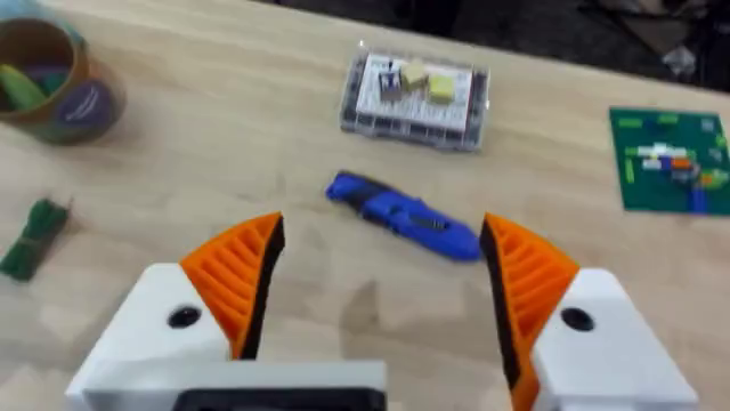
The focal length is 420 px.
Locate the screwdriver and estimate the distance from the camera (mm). <406, 217>, 509 mm
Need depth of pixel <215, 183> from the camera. 556 mm
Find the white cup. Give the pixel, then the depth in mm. not in frame
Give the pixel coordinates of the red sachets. not in the image
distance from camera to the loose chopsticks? no loose chopsticks in view
